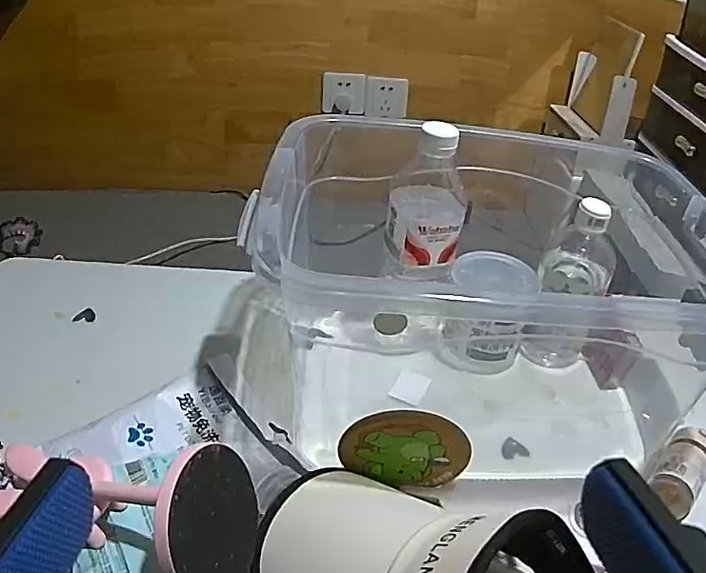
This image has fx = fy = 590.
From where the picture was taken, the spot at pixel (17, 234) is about 1.04 meters away.
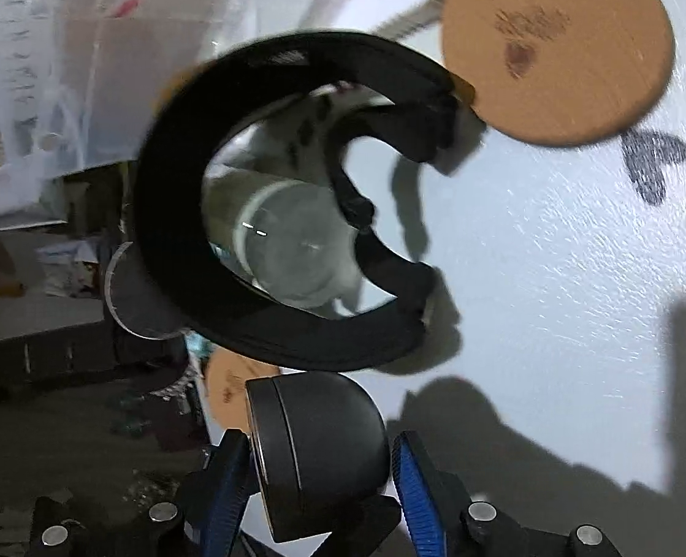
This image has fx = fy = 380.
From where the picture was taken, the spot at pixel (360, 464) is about 0.10 meters away.
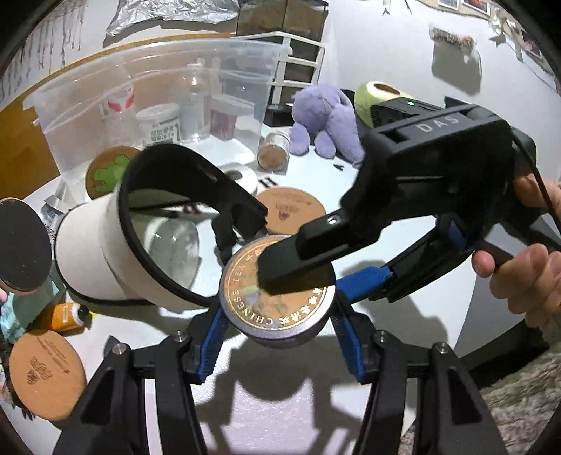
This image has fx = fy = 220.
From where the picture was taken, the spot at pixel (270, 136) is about 0.34 meters away.
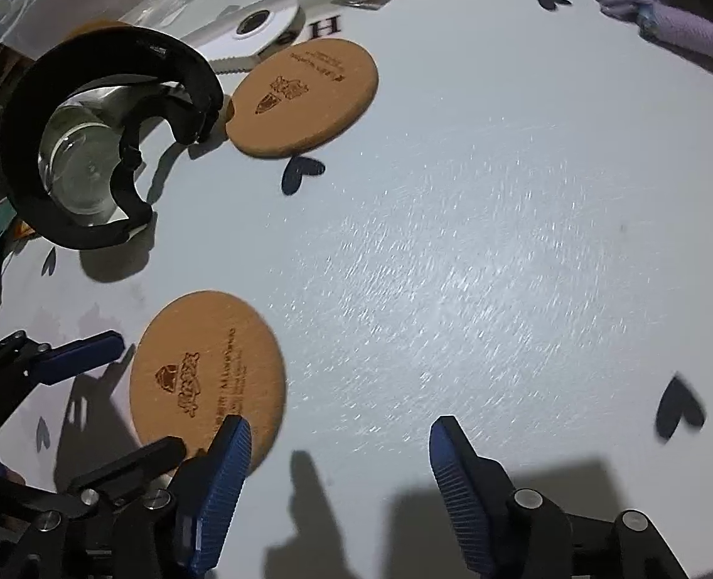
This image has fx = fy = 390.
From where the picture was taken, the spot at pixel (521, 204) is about 0.15 meters away.
